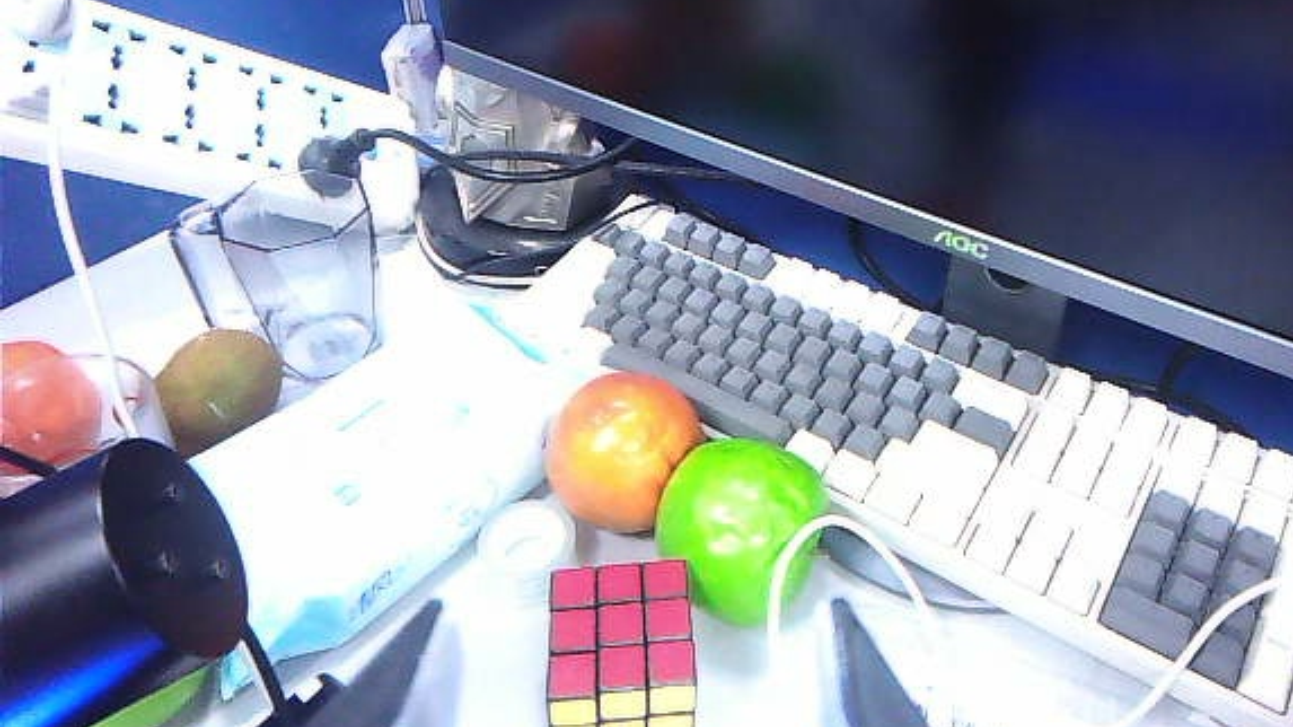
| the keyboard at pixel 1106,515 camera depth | 48.1 centimetres. |
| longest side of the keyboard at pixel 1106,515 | 40.1 centimetres. |
